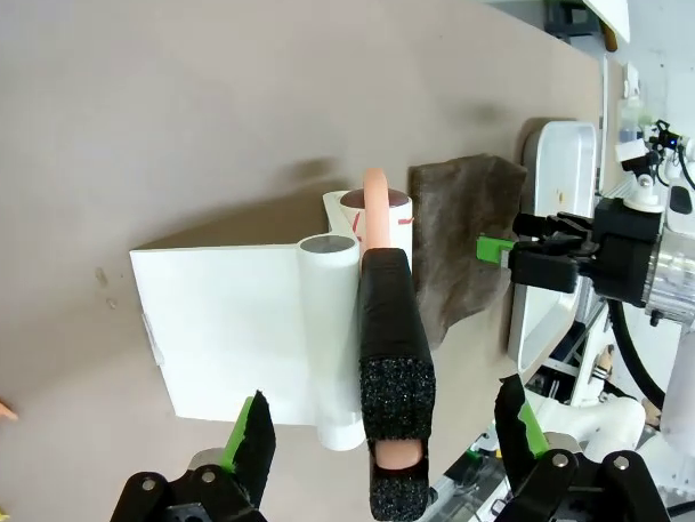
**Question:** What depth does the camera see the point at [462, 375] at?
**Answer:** About 481 mm.

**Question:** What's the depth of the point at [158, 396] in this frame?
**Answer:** About 209 mm from the camera.

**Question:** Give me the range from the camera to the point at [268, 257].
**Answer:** Its depth is about 177 mm.

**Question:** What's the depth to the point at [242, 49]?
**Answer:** 198 mm from the camera.

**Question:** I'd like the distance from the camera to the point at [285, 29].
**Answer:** The point at [285, 29] sits about 212 mm away.

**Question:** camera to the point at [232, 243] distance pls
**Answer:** Around 224 mm.

